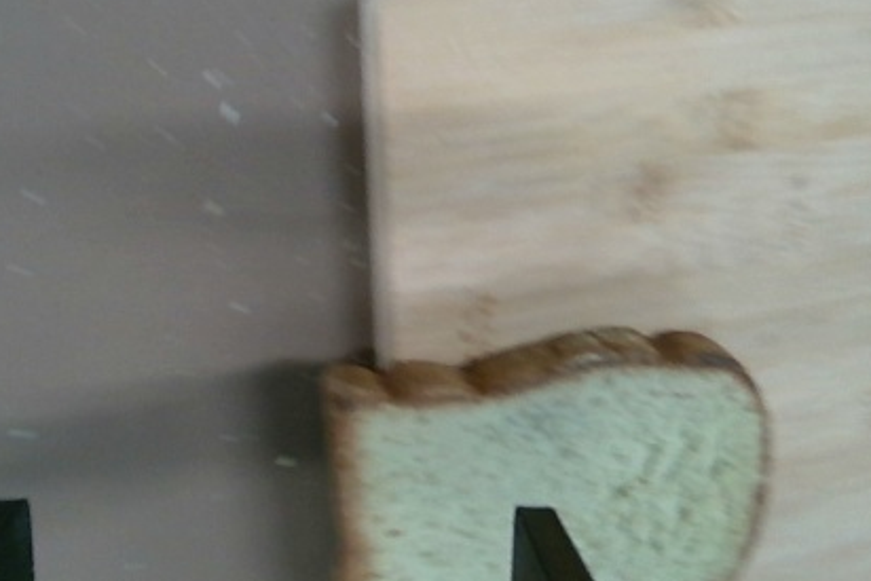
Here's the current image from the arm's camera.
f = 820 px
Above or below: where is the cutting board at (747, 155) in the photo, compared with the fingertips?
above
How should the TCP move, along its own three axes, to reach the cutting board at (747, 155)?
right by 13.8 centimetres, then up by 7.1 centimetres, then forward by 9.1 centimetres
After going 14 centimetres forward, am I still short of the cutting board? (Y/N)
N
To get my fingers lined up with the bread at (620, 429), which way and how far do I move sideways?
right by 9.7 centimetres
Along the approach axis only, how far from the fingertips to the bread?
7.8 centimetres
